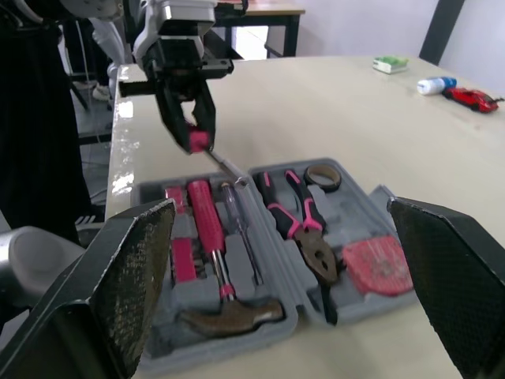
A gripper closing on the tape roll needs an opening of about 4 centimeters.
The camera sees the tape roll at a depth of 37 centimeters.
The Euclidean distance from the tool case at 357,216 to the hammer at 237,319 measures 16 centimeters.
